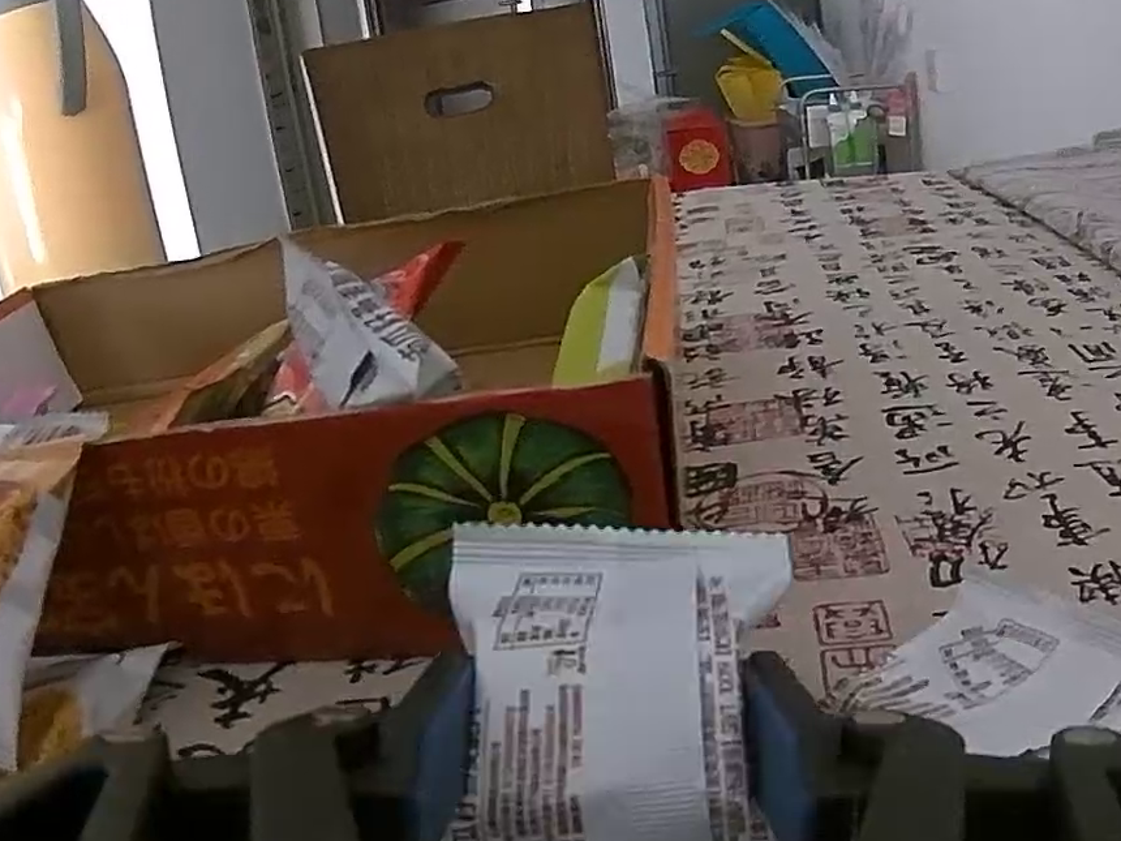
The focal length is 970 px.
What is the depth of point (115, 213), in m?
0.629
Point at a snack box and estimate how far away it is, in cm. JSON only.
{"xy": [248, 541], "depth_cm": 21.7}
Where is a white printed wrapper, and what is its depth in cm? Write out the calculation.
Location: (370, 354)
Endpoints: (310, 375), (385, 299)
Size in pixels = √((385 − 310)² + (375 − 299)²) = 107 px
Actual size ≈ 2.5 cm
Depth = focal length × actual size ÷ size in pixels = 970 × 2.5 ÷ 107 = 22.7 cm
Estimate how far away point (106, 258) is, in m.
0.630
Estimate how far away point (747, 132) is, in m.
2.102
